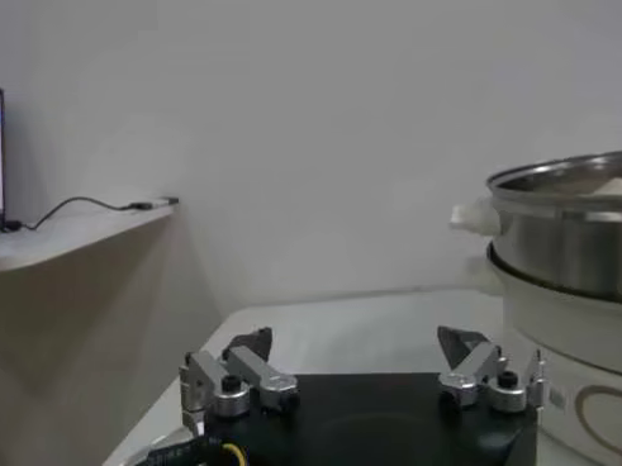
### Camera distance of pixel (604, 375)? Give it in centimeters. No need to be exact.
The camera is 28 centimeters from pixel (604, 375).

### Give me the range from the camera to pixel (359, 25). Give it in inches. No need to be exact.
The depth is 26 inches.

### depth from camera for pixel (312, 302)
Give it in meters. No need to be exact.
Looks like 0.76 meters.

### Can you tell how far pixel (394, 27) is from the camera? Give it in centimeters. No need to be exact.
The camera is 64 centimeters from pixel (394, 27).

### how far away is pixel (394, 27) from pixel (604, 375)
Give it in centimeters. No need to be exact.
~56 centimeters

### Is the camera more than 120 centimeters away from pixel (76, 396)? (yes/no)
no

